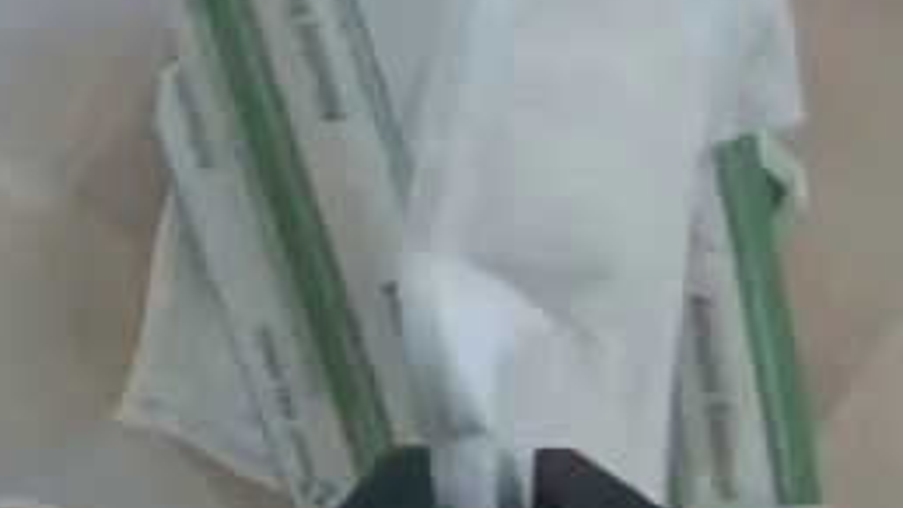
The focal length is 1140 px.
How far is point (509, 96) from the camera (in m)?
0.147
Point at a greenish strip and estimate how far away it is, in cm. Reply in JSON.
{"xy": [789, 422], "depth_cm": 15.8}
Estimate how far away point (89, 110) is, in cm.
17.1
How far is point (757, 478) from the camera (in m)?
0.158
